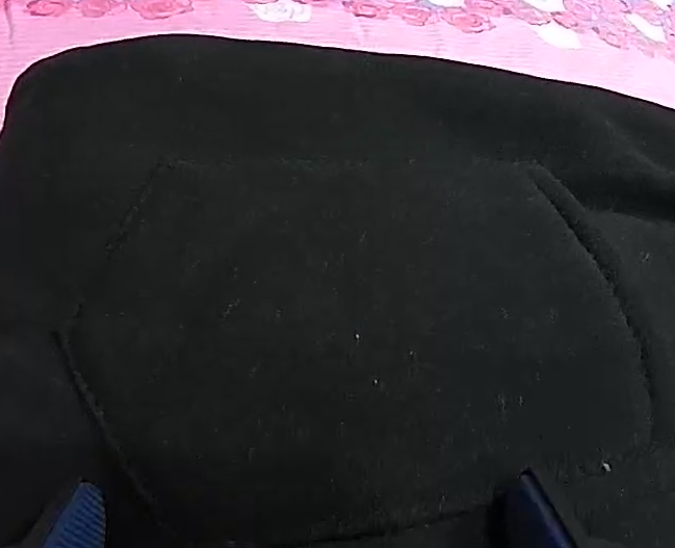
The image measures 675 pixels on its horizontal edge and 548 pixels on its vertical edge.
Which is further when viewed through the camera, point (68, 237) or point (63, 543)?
point (68, 237)

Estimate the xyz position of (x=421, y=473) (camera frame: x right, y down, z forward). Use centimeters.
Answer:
(1.7, 3.9, 12.2)

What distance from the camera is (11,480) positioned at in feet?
0.363

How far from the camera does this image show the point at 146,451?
4.68 inches

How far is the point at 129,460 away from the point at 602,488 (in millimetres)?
100

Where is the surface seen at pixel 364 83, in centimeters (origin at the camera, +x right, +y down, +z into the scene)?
(0.9, -6.1, 19.8)

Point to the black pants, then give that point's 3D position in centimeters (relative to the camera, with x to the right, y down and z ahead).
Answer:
(367, 371), at (0.6, 2.0, 13.4)

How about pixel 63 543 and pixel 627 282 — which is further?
pixel 627 282

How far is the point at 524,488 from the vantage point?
4.37 inches

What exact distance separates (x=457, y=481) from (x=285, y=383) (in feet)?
0.133

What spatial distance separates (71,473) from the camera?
0.114 meters

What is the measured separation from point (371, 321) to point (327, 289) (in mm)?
13

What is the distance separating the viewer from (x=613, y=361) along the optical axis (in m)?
0.142

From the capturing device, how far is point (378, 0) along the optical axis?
0.400 m

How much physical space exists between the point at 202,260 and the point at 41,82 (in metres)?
0.098

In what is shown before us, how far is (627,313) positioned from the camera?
5.96 inches

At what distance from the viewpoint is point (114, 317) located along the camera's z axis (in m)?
0.137

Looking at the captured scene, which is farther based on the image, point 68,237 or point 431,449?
point 68,237
